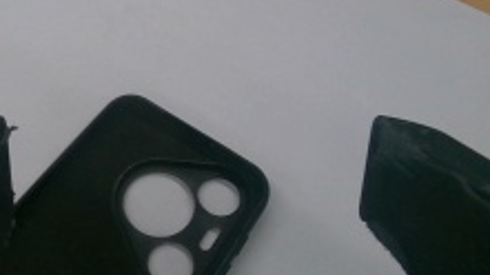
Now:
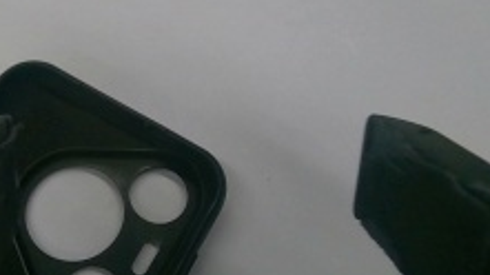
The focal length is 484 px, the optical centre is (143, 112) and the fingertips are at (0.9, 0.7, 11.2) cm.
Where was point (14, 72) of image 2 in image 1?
[118, 102]
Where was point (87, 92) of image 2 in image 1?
[169, 118]
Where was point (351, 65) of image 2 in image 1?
[364, 112]
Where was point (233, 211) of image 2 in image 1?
[276, 217]
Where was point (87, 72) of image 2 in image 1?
[168, 105]
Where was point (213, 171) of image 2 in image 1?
[261, 181]
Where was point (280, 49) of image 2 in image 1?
[310, 98]
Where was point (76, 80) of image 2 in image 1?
[162, 110]
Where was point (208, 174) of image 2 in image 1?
[256, 184]
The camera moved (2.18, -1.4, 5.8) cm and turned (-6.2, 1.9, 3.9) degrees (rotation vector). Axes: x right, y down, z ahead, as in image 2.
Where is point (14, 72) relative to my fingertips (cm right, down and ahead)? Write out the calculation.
Match in image 1: (118, 102)
Lens distortion: small
Corrected for the turn = (118, 102) rotated by (6.2, -1.9, -3.9) degrees = (99, 52)
Parallax in x = 99 - 14 = 85 px
Pixels from centre = 99 - 143 = -44 px
Depth = (focal length · move right - pixels from centre · move ahead) / parallax = (484 · 2.18 - (-44) · 5.8) / 85 = (1055.12 - (-255.2)) / 85 = 1310.32 / 85 = 15.4 cm
Right of the camera = (x - centre x) · depth / focal length = (14 - 143) · 15.4 / 484 = -4.1 cm
Down from the camera = (y - centre y) · depth / focal length = (72 - 112) · 15.4 / 484 = -1.3 cm
Offset = (right, down, depth) - fingertips = (-4.1, -1.3, 15.4) - (0.9, 0.7, 11.2) = (-5.0, -2.0, 4.2) cm
If I closed now, would that point be between the fingertips? no
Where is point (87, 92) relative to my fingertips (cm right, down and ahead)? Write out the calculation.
Match in image 1: (169, 118)
Lens distortion: small
Corrected for the turn = (169, 118) rotated by (6.2, -1.9, -3.9) degrees = (152, 64)
Parallax in x = 152 - 87 = 65 px
Pixels from centre = 152 - 143 = 9 px
Depth = (focal length · move right - pixels from centre · move ahead) / parallax = (484 · 2.18 - 9 · 5.8) / 65 = (1055.12 - 52.2) / 65 = 1002.92 / 65 = 15.4 cm
Right of the camera = (x - centre x) · depth / focal length = (87 - 143) · 15.4 / 484 = -1.8 cm
Down from the camera = (y - centre y) · depth / focal length = (92 - 112) · 15.4 / 484 = -0.6 cm
Offset = (right, down, depth) - fingertips = (-1.8, -0.6, 15.4) - (0.9, 0.7, 11.2) = (-2.7, -1.3, 4.2) cm
If I closed now, would that point be between the fingertips? no
